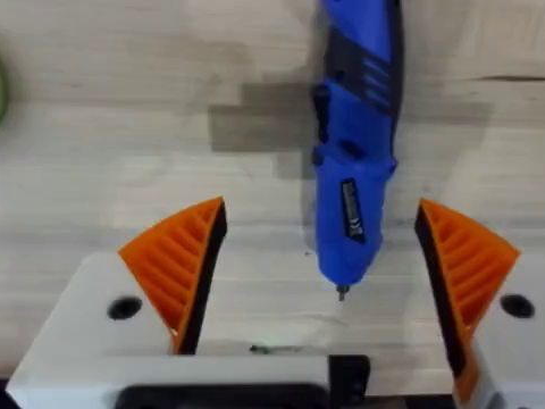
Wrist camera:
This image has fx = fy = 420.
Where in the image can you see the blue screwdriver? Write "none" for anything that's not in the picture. (349,170)
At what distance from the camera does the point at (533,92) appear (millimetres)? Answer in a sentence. Seen from the camera, the point at (533,92) lies at a depth of 261 mm.
